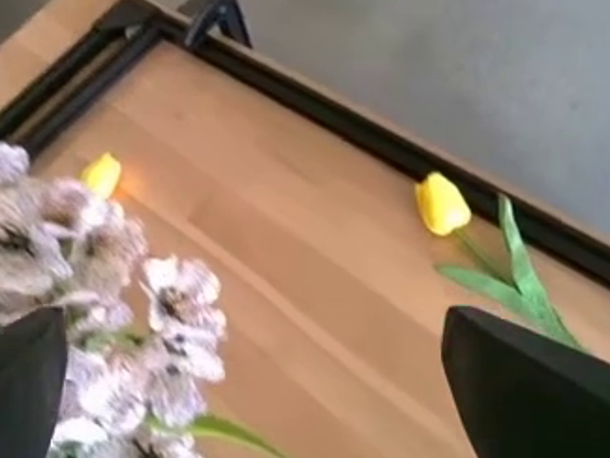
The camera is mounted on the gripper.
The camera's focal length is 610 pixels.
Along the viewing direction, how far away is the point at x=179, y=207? Around 22 inches
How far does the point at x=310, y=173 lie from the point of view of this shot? Around 22 inches
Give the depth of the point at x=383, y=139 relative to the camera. Around 22 inches
